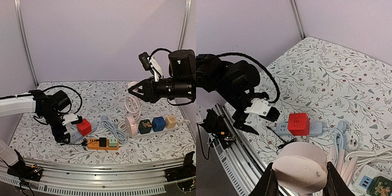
1. How far does the pink plug near (299, 169) lie from the point of view of this shot? Use millimetres.
Approximately 73 millimeters.
2. Roughly how far is the spot at (336, 178) from the spot at (223, 37) in the actual scene? Use millimetres.
Approximately 741 millimeters.
3. In this image, which is closer: the spot at (255, 17) or the spot at (336, 178)?
The spot at (336, 178).
4. Can you tell if the spot at (310, 21) is more than 340 millimeters away from the camera? Yes or no?
Yes.
5. Farther one, the spot at (217, 118) or the spot at (379, 16)?
The spot at (217, 118).
6. depth from camera for the spot at (223, 37)
Use millimetres.
Approximately 598 millimeters.
